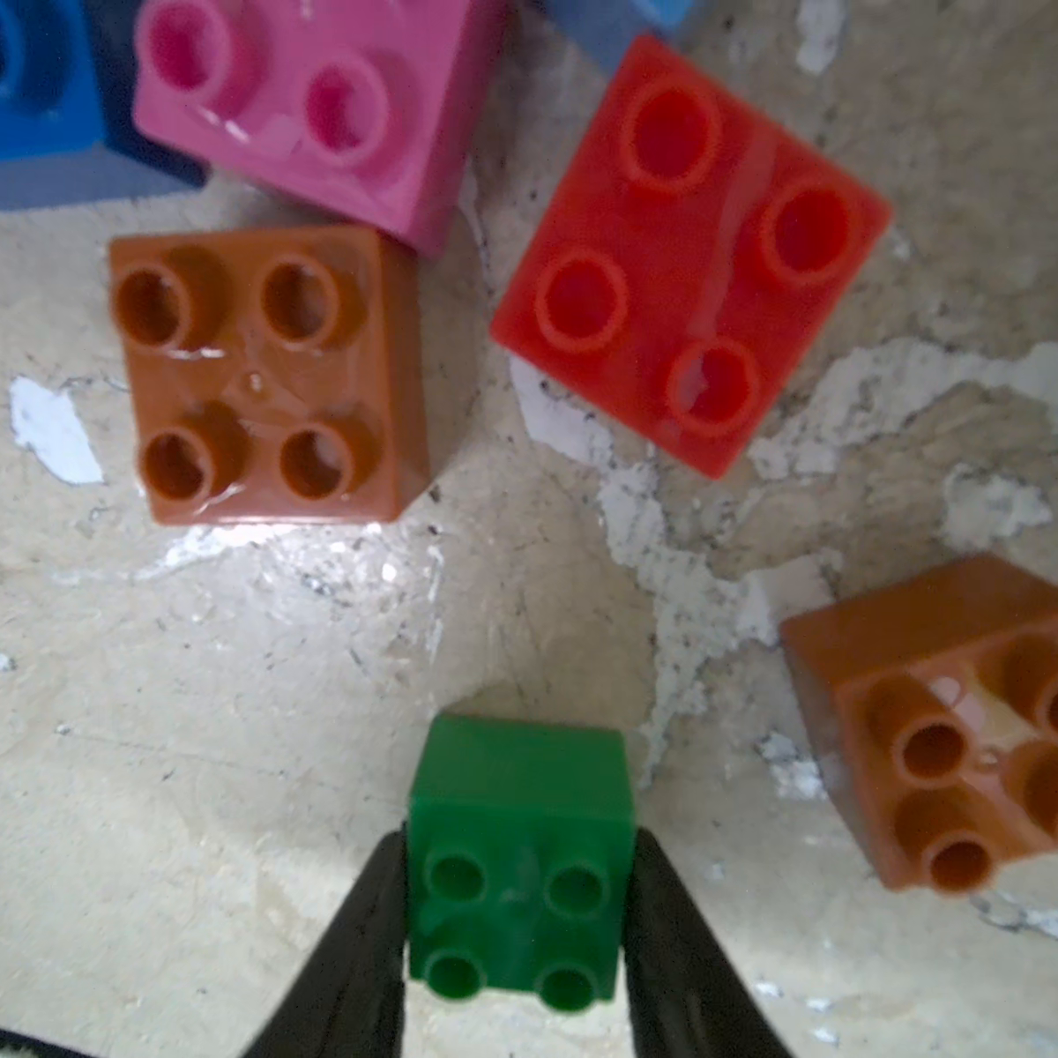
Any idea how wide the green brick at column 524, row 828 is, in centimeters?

Side to side, the width of the green brick at column 524, row 828 is about 3.1 cm.

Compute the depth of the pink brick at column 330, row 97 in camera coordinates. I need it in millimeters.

The depth of the pink brick at column 330, row 97 is 60 mm.

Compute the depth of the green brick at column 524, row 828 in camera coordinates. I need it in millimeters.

The distance between the lens and the green brick at column 524, row 828 is 82 mm.

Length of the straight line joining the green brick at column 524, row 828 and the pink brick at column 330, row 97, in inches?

The distance separating the green brick at column 524, row 828 and the pink brick at column 330, row 97 is roughly 3.3 in.

